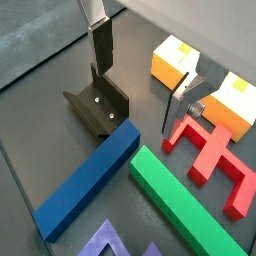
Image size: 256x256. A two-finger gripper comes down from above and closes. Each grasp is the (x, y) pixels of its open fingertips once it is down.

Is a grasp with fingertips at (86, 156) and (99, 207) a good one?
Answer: Yes

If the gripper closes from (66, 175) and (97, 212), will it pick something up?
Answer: Yes

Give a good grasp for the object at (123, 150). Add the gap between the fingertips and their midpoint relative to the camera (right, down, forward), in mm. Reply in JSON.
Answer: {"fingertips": [[82, 159], [105, 200]], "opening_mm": 75, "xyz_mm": [-57, 70, 285]}

